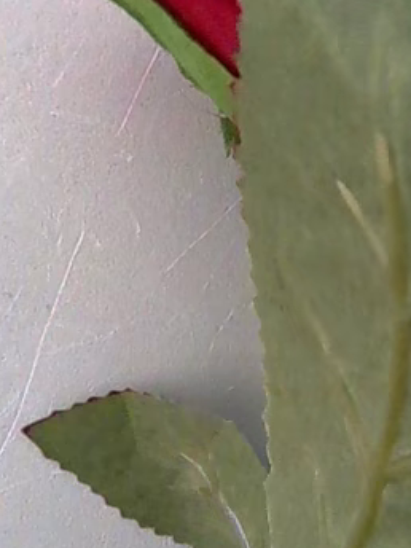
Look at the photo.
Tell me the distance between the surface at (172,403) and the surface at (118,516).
2.1 cm

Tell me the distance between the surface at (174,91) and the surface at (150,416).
5.1 cm

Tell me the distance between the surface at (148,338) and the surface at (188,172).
2.7 cm

